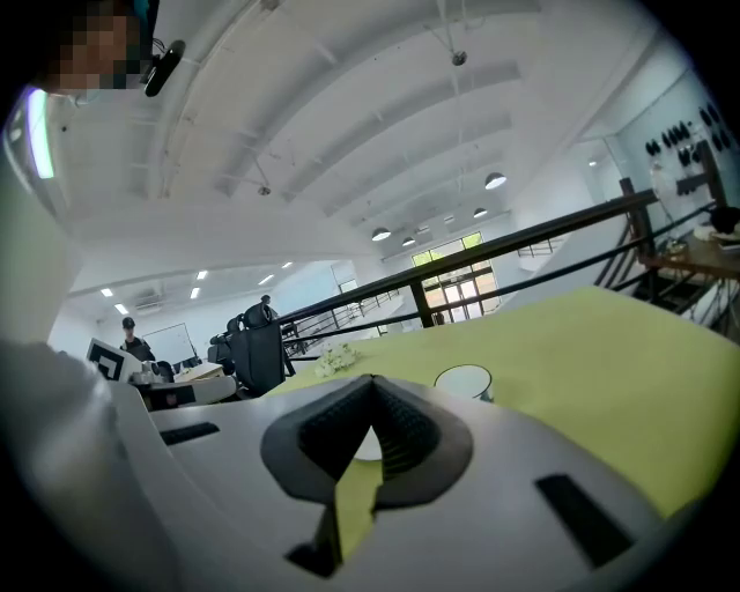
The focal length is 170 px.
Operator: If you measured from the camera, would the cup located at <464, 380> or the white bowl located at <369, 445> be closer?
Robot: the cup
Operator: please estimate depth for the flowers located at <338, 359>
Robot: 0.6 m
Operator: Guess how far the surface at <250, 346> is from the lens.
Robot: 1.1 m
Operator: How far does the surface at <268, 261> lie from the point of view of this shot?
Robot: 3.2 m
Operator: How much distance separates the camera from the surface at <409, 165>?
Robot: 3.6 m
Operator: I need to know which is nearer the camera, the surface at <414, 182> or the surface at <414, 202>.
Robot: the surface at <414, 182>
